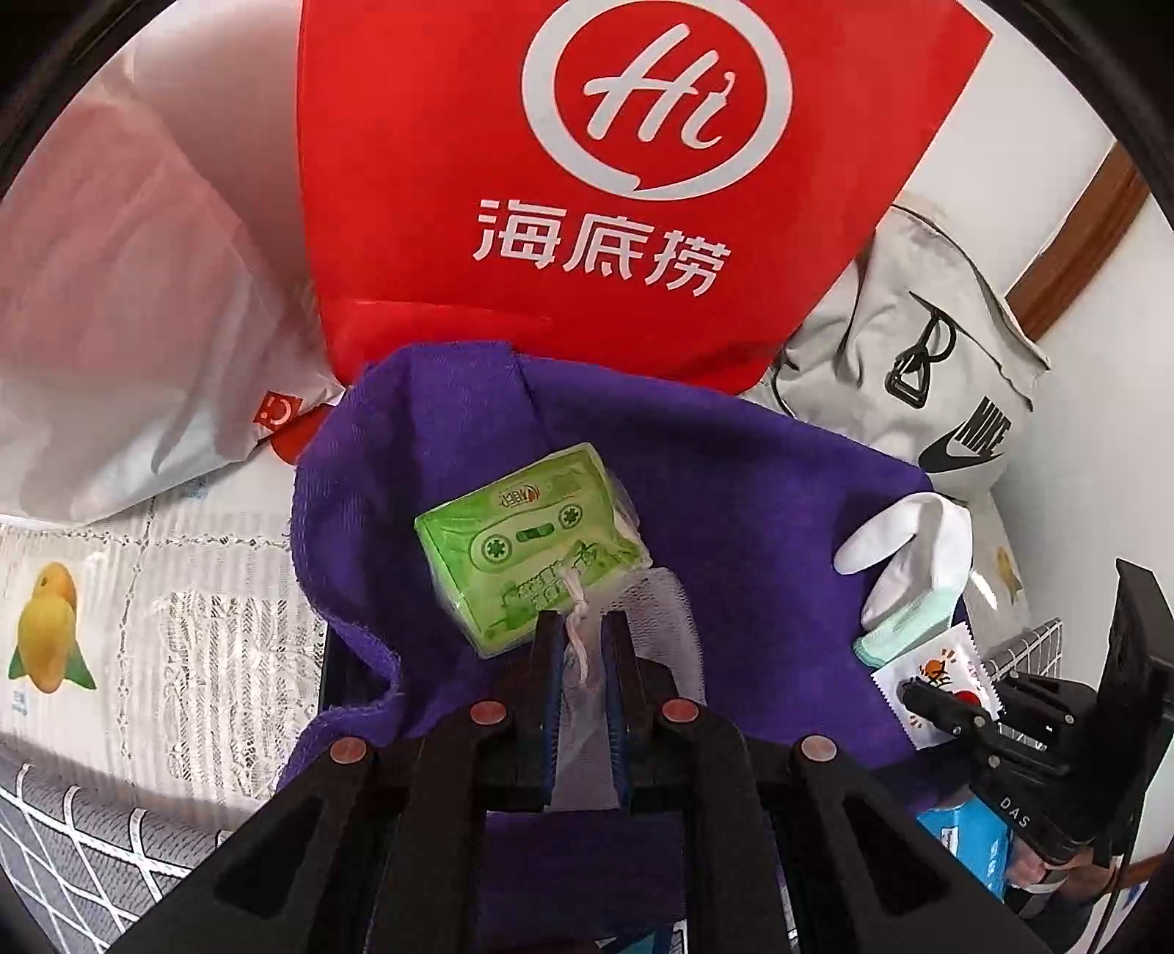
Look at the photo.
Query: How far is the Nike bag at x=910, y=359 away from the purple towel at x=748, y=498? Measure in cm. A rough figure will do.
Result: 14 centimeters.
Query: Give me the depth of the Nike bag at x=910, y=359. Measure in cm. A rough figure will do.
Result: 21 centimeters.
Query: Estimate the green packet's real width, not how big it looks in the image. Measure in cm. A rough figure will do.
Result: 5 centimeters.
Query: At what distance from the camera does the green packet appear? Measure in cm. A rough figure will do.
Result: 15 centimeters.
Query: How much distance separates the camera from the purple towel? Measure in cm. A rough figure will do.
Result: 22 centimeters.
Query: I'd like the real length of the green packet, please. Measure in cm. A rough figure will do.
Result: 7 centimeters.
